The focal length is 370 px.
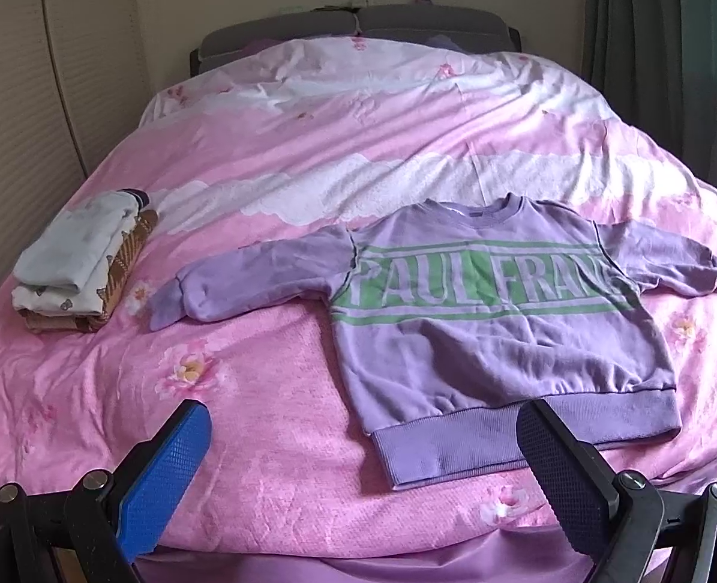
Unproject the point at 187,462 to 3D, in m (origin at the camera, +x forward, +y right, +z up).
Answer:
(0.091, -0.050, -0.049)

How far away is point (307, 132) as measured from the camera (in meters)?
0.712

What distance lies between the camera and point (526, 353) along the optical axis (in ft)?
1.085

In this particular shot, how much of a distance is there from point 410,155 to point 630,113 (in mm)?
1978

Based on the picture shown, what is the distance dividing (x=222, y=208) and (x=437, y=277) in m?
0.371

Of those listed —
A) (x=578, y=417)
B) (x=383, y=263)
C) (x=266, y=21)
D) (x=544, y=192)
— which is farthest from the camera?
(x=266, y=21)

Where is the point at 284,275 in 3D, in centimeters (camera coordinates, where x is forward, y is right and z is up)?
(43.7, -8.9, 1.9)

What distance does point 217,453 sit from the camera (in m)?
0.296

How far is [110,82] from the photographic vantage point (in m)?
1.425

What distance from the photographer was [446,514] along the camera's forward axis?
0.267 metres

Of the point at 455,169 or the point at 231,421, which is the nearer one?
the point at 231,421

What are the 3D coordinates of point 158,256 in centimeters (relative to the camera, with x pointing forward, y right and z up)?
(50.5, -30.7, 5.5)

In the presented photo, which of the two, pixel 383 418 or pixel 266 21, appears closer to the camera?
pixel 383 418

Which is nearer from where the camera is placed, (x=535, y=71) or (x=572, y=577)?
(x=572, y=577)

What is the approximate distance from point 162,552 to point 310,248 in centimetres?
39.9

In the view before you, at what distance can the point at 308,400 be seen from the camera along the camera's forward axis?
327 millimetres

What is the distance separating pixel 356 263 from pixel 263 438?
0.227 meters

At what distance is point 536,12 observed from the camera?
166.8 cm

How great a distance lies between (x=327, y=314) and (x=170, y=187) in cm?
45.3

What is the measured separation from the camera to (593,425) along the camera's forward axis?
28.9cm

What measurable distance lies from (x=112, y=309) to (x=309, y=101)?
61.1cm

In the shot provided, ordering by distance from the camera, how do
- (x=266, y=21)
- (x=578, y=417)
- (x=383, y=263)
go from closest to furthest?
(x=578, y=417)
(x=383, y=263)
(x=266, y=21)

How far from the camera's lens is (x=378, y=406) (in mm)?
323
